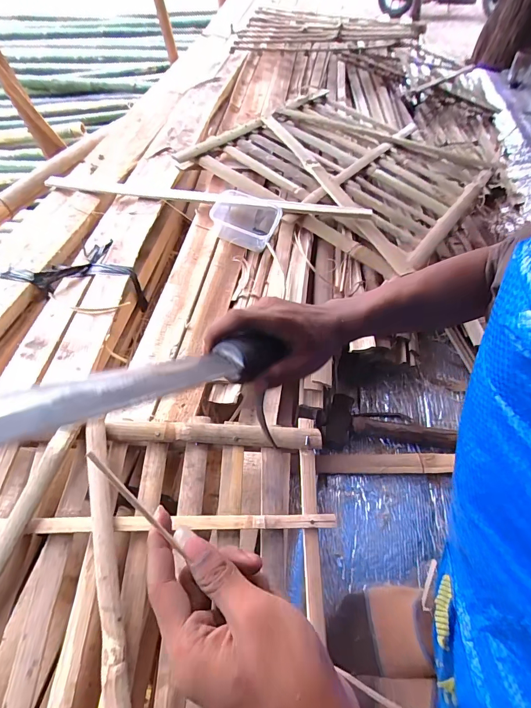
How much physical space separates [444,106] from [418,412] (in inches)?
39.30

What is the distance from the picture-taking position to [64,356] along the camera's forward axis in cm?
45.0

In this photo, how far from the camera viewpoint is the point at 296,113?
788mm

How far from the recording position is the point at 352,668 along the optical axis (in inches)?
14.82

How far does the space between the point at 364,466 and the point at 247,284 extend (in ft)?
1.070

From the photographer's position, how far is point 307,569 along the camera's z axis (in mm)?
341

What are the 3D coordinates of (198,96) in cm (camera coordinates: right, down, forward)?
(-17.6, -67.4, 92.8)

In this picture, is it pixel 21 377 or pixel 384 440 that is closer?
pixel 21 377

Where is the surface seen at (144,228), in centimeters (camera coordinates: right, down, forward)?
(-20.3, -21.1, 59.4)

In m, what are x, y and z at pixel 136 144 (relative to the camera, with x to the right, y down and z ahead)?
(-0.280, -0.455, 0.769)

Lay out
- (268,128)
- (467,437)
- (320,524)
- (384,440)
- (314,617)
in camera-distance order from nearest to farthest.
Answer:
(467,437) → (314,617) → (320,524) → (384,440) → (268,128)

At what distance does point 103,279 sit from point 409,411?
1.726ft

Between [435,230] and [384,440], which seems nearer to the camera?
[384,440]

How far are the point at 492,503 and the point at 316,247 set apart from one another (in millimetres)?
464

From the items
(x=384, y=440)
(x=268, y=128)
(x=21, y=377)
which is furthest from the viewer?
(x=268, y=128)

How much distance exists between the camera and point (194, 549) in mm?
214

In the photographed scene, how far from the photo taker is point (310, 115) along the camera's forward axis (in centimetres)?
78.9

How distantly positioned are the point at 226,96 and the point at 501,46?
1034mm

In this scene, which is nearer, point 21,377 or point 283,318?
point 283,318

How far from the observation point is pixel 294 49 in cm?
99.9

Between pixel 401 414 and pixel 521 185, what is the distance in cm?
71.6

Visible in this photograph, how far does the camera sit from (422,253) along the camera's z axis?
1.965ft

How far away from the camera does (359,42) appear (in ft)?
3.209
